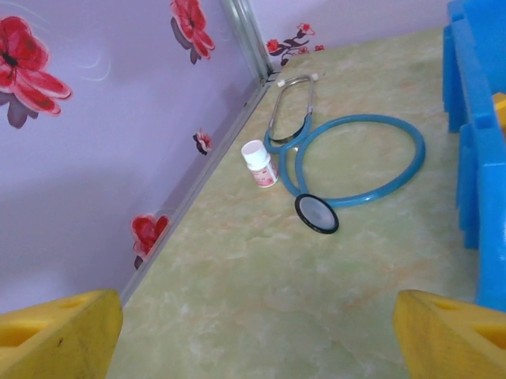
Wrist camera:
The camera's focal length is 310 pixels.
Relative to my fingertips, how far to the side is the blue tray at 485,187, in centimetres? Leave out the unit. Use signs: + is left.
-10.9
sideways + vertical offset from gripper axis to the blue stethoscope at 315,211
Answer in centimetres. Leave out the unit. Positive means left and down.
-5.3, 8.5
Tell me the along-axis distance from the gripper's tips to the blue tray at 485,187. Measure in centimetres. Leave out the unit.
6.2
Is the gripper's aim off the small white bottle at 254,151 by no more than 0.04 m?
no
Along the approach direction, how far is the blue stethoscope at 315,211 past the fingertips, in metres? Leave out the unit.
0.173
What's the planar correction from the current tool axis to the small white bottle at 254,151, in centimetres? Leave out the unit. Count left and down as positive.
0.5, 5.5
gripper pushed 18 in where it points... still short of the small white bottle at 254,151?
no
